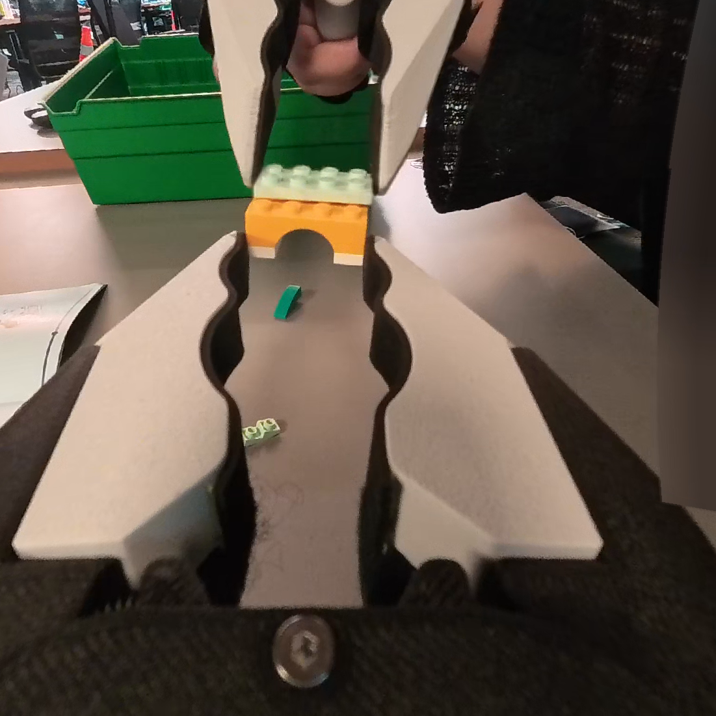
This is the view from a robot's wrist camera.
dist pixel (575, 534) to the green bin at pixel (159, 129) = 44 cm
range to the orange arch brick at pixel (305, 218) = 13 cm
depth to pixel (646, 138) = 30 cm
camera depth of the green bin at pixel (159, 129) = 40 cm
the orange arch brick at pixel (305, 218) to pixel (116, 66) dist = 55 cm
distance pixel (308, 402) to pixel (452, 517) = 18 cm
